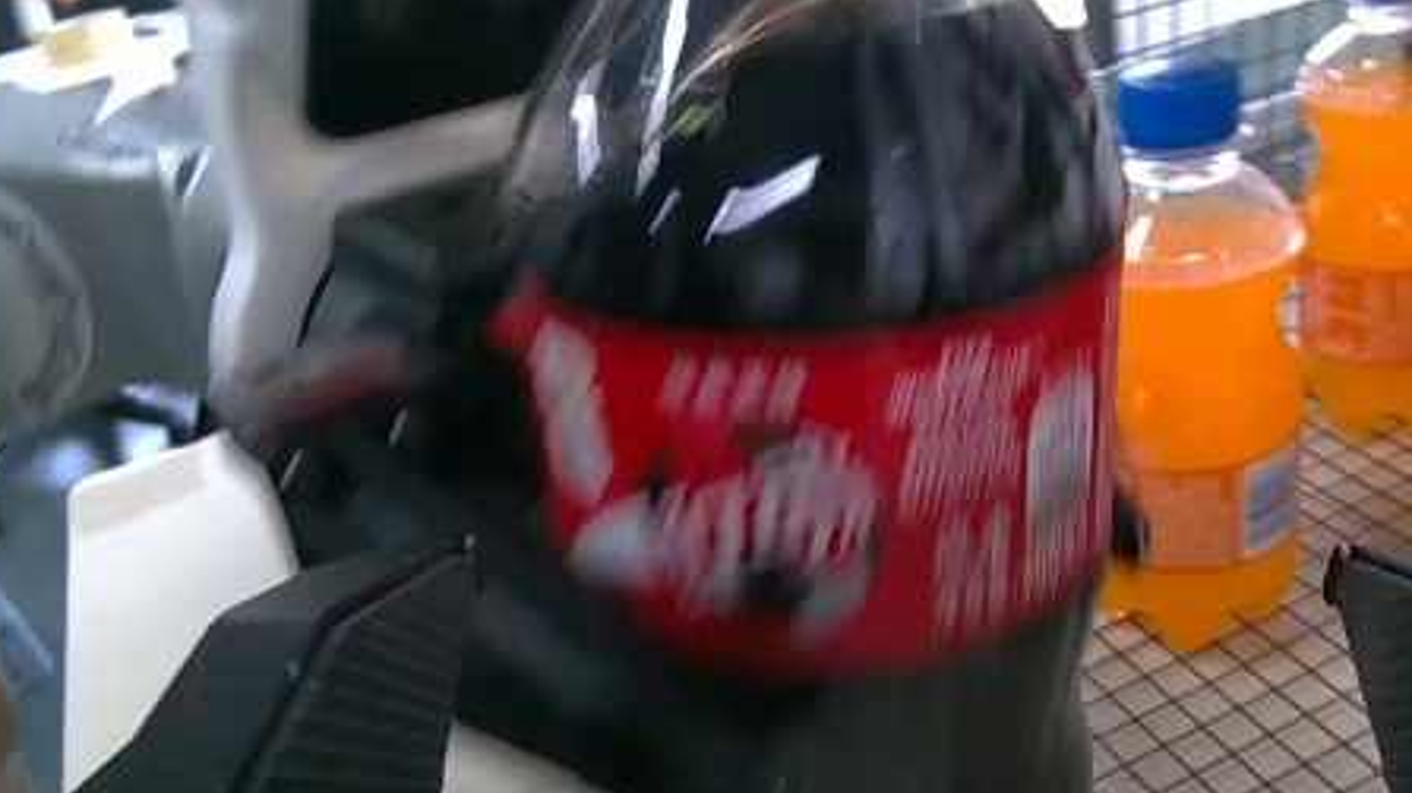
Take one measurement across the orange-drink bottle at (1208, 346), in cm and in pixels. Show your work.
True size ~ 16.1 cm
Edge pixels: (1199, 646), (1217, 62)
Size in pixels = sqrt((1217 - 1199)**2 + (646 - 62)**2) = 584 px
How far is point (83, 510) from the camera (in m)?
0.60
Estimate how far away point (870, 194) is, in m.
0.10
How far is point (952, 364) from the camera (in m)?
0.10
